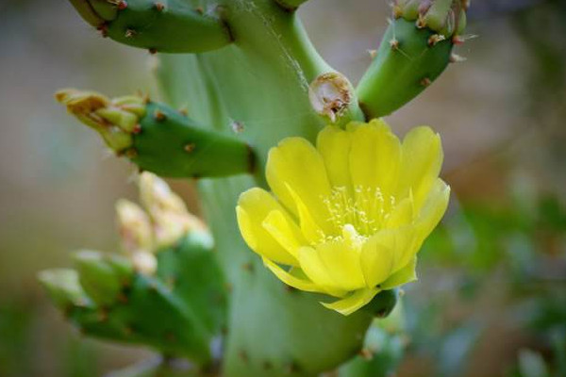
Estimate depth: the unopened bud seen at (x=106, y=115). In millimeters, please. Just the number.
361
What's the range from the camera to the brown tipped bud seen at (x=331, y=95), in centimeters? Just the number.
32.8
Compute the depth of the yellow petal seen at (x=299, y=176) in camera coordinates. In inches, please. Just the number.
13.4
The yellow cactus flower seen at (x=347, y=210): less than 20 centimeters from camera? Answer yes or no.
no
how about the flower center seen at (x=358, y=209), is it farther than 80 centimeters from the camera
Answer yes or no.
no
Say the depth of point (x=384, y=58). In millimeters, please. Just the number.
348
